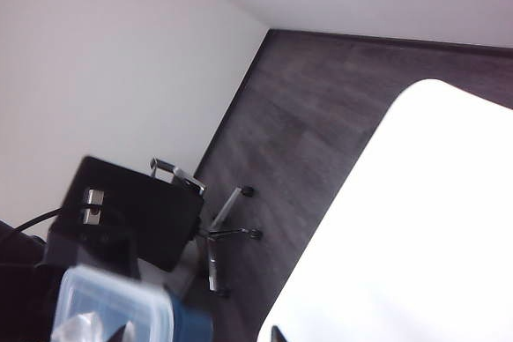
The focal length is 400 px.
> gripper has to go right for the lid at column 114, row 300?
no
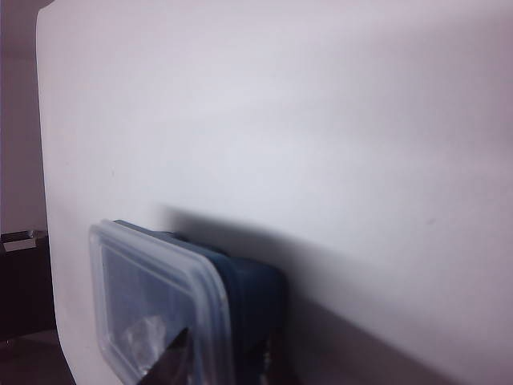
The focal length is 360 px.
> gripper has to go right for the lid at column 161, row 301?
no
